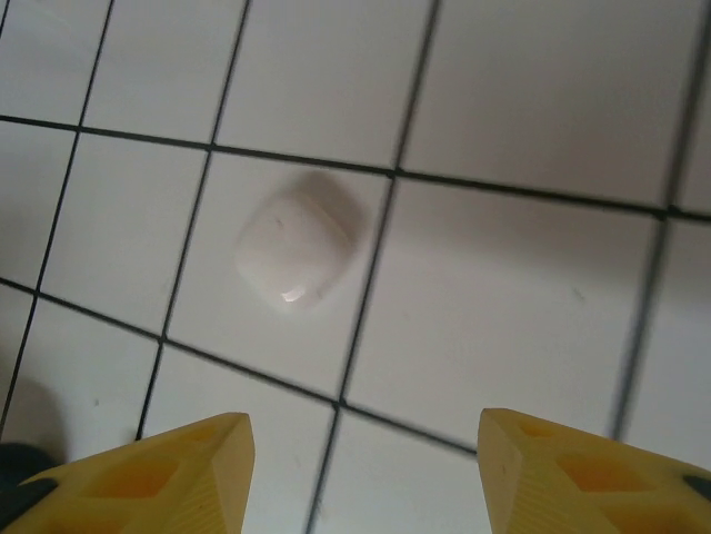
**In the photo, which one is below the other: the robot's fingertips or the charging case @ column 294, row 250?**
the robot's fingertips

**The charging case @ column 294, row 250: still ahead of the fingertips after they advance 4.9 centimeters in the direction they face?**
yes

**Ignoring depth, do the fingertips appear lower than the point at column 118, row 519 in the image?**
no

